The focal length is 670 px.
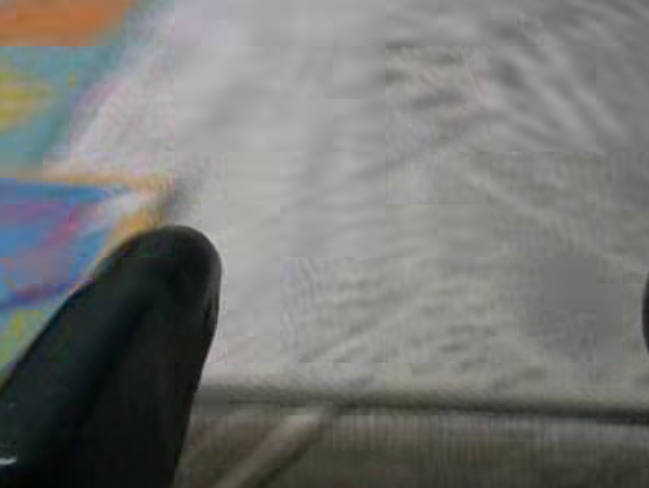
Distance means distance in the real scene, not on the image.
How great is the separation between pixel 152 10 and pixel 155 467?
2.166 feet

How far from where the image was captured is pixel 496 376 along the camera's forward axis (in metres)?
0.305

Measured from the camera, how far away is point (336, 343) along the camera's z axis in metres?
0.323

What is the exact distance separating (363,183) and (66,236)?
177 millimetres

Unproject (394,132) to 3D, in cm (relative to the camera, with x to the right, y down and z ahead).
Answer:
(5.2, -8.1, 48.4)

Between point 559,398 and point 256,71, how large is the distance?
381 mm

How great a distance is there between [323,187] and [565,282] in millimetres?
162

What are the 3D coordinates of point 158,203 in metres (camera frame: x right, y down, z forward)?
(-0.098, -0.024, 0.408)

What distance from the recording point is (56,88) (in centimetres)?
53.5

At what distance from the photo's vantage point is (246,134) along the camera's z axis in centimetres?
48.2

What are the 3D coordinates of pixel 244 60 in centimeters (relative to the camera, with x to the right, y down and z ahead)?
(-6.8, -15.9, 58.2)

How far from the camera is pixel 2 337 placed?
1.035 feet

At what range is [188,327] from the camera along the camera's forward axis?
0.092 m

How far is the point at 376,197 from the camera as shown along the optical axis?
42.0cm

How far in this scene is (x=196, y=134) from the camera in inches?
18.97

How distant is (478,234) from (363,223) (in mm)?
69

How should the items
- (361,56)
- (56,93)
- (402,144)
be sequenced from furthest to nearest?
(361,56) > (56,93) > (402,144)

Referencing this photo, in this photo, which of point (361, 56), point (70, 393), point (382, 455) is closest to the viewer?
point (70, 393)

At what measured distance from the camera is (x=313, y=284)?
356mm

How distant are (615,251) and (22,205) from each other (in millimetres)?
345

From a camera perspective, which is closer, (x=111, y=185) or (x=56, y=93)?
(x=111, y=185)

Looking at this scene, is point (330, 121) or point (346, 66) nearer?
point (330, 121)

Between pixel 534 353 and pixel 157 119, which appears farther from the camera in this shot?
pixel 157 119
